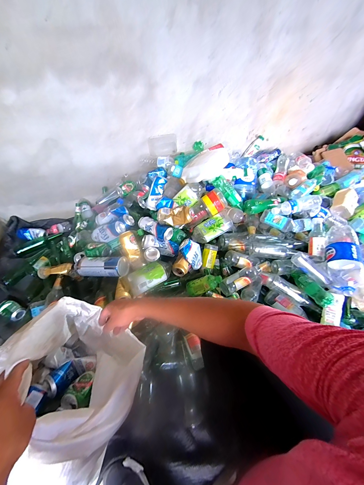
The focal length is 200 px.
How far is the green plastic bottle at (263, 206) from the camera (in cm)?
95.3
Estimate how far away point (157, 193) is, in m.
0.941
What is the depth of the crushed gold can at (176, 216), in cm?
87.7
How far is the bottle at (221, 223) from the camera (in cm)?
95.0
